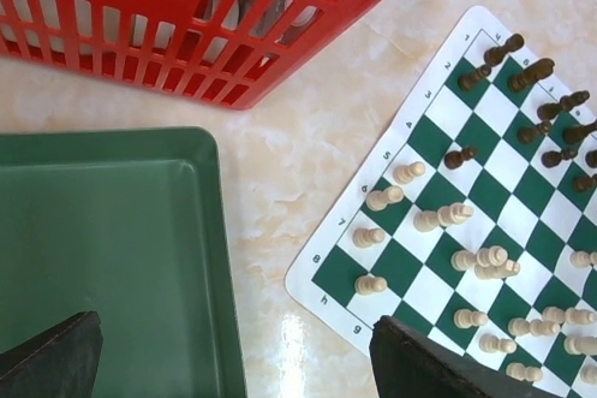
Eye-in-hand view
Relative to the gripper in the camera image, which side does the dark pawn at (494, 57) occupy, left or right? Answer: right
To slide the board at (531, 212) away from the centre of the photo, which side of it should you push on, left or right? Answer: left
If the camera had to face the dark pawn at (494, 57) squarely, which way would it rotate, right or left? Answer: right
